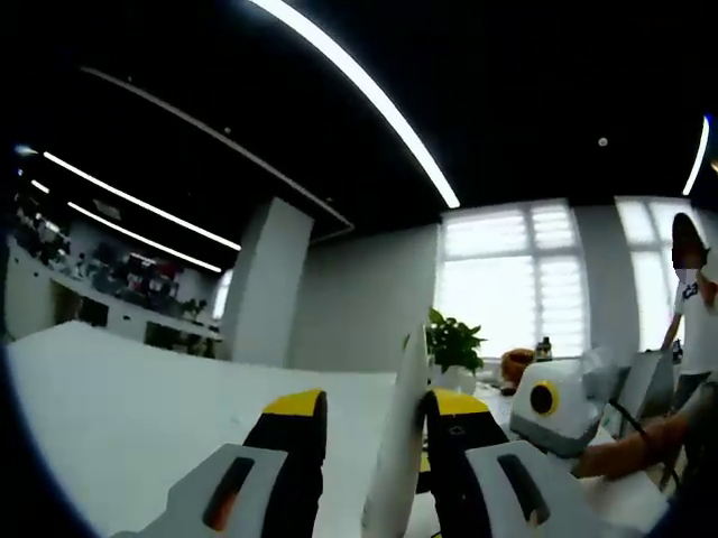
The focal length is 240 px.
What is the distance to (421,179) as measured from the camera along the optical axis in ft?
8.451

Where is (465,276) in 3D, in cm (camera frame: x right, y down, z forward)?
(104.8, -7.9, 250.4)

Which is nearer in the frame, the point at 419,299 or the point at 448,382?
the point at 448,382

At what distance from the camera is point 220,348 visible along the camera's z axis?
2.428m

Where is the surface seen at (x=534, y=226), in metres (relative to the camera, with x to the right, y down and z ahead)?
(1.845, -0.636, 2.163)

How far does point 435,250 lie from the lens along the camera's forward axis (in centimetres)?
275.7

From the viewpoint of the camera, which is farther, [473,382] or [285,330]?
[285,330]

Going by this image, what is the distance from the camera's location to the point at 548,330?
71.32 inches

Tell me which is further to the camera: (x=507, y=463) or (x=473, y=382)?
(x=473, y=382)

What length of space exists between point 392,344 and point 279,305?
1.444m

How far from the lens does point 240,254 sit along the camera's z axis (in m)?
2.854

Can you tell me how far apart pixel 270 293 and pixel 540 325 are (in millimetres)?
2995

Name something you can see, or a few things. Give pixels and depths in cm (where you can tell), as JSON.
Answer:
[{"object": "person", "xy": [697, 291]}, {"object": "potted plant", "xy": [456, 342], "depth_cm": 92.3}]

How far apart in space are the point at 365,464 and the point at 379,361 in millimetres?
2557

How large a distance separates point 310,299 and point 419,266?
1.939 metres

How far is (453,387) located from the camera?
33.24 inches

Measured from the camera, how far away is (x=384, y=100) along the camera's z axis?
1339mm

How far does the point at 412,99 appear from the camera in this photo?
61.58 inches
